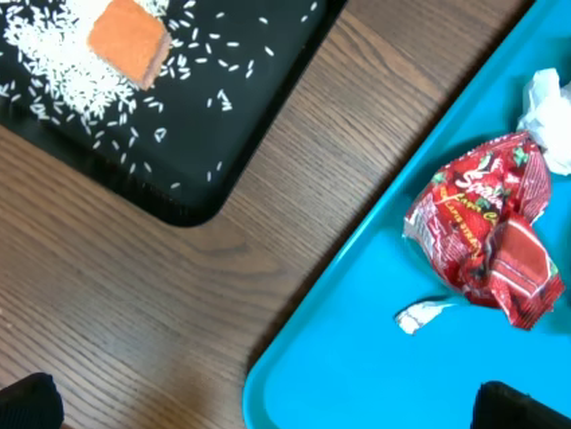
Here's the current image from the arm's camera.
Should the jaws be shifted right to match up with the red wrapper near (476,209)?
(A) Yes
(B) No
(A)
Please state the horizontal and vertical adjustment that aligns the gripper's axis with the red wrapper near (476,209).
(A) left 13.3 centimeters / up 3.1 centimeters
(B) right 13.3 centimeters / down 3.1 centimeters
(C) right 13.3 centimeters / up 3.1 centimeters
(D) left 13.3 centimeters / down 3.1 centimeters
(B)
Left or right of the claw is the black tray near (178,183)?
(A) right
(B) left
(B)
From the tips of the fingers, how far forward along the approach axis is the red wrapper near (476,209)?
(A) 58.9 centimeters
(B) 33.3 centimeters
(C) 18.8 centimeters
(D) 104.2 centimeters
(C)
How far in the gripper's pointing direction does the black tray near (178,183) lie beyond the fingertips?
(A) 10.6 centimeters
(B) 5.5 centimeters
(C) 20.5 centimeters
(C)
